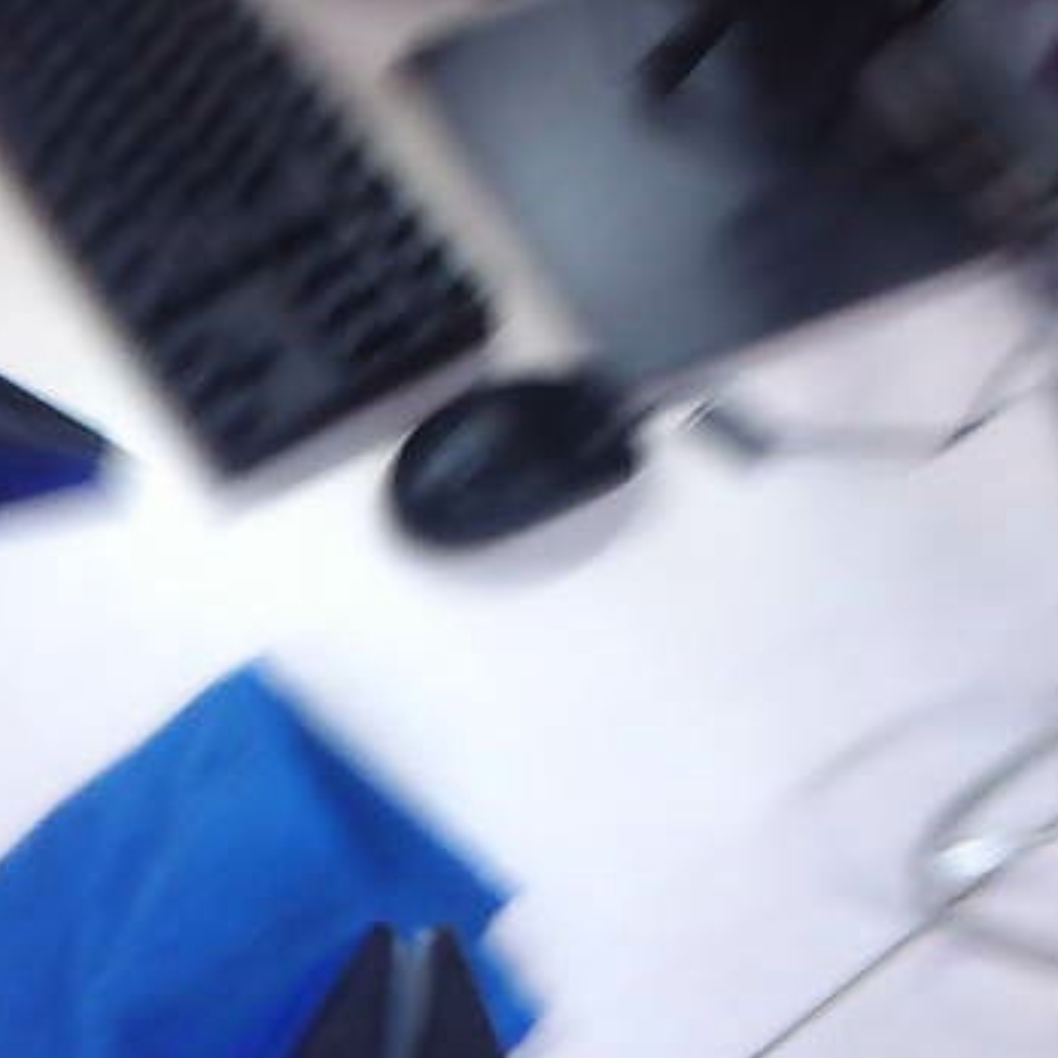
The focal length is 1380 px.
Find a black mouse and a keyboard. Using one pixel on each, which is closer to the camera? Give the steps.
Black mouse: pixel (512, 460), depth ≈ 54.0 cm
Keyboard: pixel (168, 141), depth ≈ 60.2 cm
Compare the depths: 54.0 < 60.2
Closer: black mouse
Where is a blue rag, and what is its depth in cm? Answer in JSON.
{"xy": [168, 928], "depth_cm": 40.4}
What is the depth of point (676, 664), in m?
0.537
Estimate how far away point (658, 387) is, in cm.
60.0
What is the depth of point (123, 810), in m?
0.465
